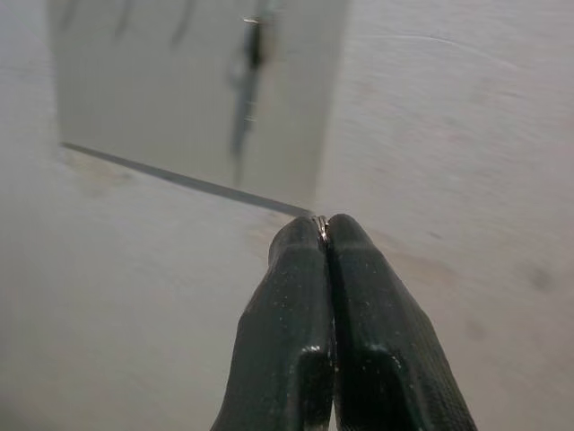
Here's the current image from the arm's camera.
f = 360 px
- Distance of the surface at (x=184, y=310) from the lens?
- 40.9 cm.
- How far would I have to move to get from the surface at (x=184, y=310) to the surface at (x=454, y=136) in a straight line?
- 32.6 cm.
- What's the additional depth of the surface at (x=149, y=281) compared with the surface at (x=509, y=347)?
- 13.0 cm.
- Between the surface at (x=132, y=183) and the surface at (x=247, y=76), which is at greater depth?
- The surface at (x=132, y=183).
- How far from the camera would you say the surface at (x=454, y=136) is?
- 25.3 cm.
- Estimate the distance between the camera and the surface at (x=69, y=54).
- 35.6 cm.
- how far apart the surface at (x=247, y=76) and the surface at (x=149, y=281)
- 26.0 cm.
- How far would I have to move to get from the surface at (x=132, y=183) to the surface at (x=509, y=347) in a straight line?
- 37.6 cm.
